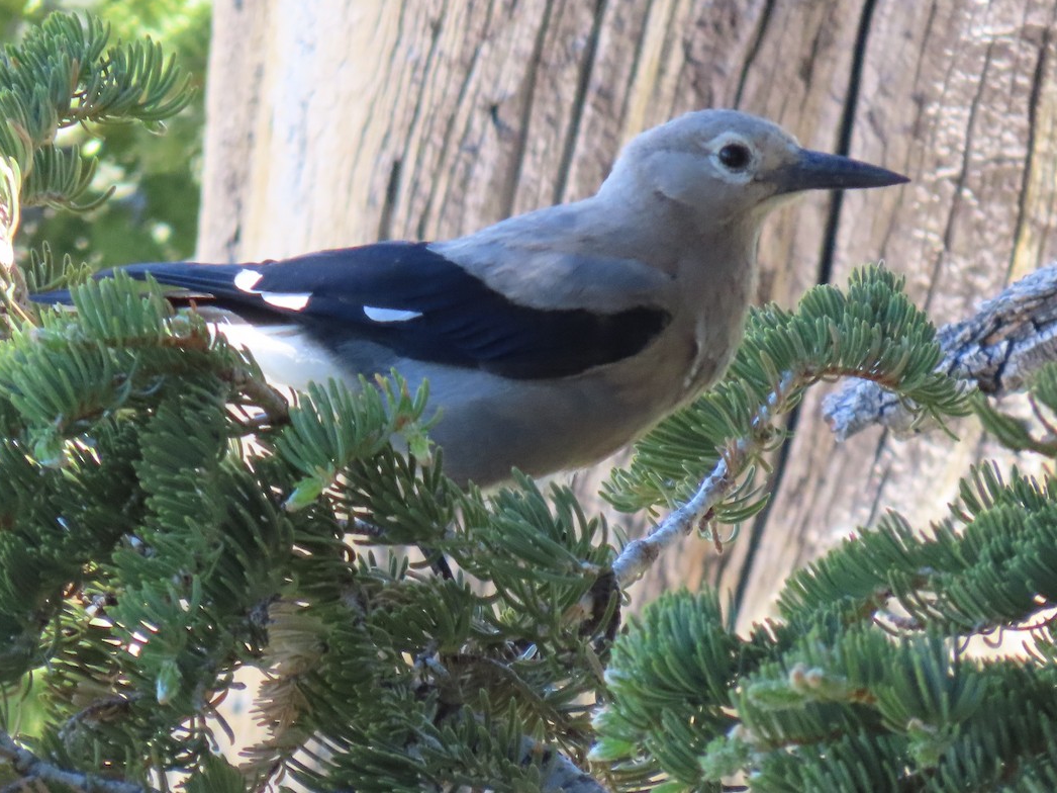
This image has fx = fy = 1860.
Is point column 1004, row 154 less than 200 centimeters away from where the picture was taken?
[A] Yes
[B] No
A

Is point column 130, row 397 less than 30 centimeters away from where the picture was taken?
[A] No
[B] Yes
A

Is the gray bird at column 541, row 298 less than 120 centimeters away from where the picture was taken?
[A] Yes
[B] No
A

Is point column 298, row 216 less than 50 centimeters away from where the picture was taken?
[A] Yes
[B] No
B

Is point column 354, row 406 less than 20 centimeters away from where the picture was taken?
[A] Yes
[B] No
B

